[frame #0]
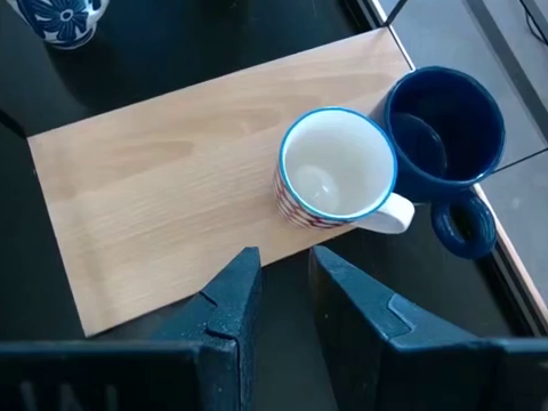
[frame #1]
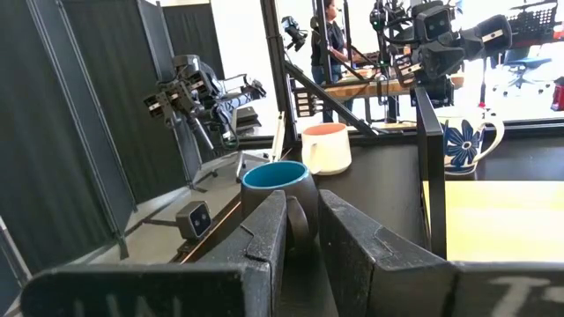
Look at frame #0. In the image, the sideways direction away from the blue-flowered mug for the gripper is right.
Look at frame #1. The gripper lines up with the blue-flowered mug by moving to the right.
